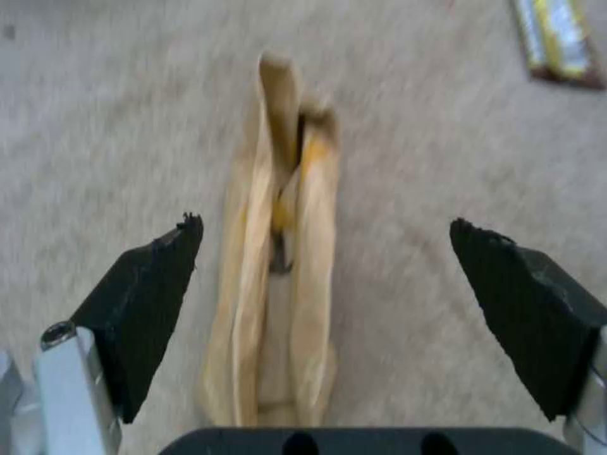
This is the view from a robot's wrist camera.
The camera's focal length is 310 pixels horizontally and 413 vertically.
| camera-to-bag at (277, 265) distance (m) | 0.191 |
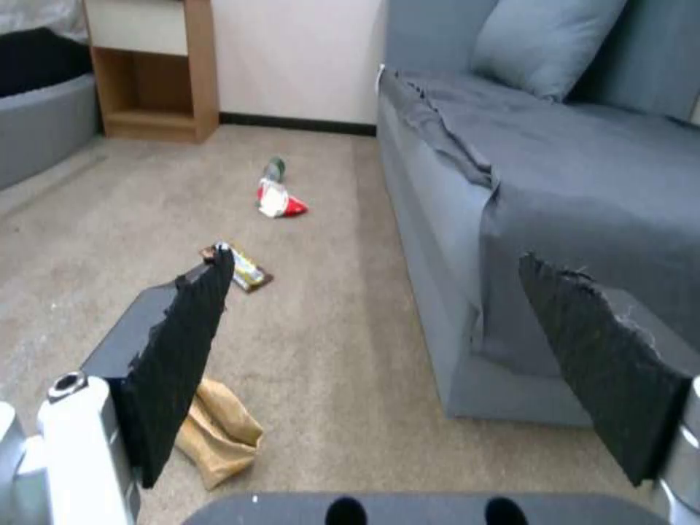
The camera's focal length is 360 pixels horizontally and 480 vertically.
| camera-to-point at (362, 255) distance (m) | 0.968 |
